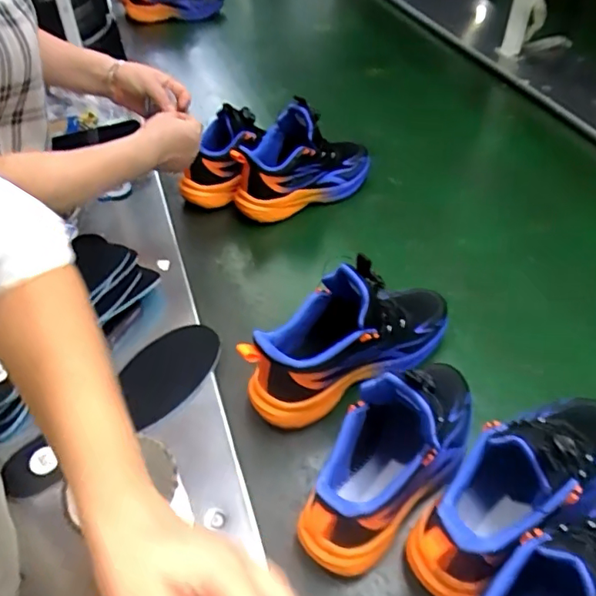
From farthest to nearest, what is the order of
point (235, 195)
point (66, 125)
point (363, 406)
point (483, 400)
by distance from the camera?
point (66, 125)
point (235, 195)
point (483, 400)
point (363, 406)

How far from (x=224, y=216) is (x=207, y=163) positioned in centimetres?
8.6

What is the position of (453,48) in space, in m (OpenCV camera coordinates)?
(0.421, -0.678, 1.458)

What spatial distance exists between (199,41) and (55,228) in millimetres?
1268

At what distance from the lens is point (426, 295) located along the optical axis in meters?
0.66

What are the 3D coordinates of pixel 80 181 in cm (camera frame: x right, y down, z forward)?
(-24.6, -13.2, 60.8)

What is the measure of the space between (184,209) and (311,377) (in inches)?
17.35

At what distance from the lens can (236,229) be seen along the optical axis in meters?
0.84

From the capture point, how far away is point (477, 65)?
133.4 centimetres

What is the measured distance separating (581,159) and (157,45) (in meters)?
1.20

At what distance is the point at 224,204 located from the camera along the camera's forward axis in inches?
33.92

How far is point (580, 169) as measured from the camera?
97.1cm

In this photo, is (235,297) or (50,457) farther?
(235,297)

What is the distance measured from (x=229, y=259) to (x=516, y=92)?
0.86 metres

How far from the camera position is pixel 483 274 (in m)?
0.78

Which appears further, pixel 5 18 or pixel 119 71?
pixel 119 71

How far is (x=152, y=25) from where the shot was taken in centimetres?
159.0

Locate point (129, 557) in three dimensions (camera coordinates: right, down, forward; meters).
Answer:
(-0.078, 0.121, 0.250)

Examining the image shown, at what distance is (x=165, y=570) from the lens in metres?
0.25

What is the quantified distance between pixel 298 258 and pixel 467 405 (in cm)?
35.3

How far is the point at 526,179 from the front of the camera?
3.361 ft

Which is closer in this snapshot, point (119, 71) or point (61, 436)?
point (61, 436)

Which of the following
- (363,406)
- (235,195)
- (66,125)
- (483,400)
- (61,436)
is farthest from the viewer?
(66,125)
